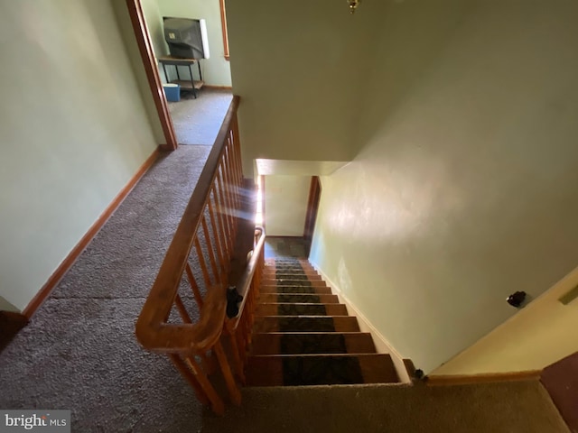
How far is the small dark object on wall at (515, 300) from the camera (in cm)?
82.1
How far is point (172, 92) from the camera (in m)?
4.04
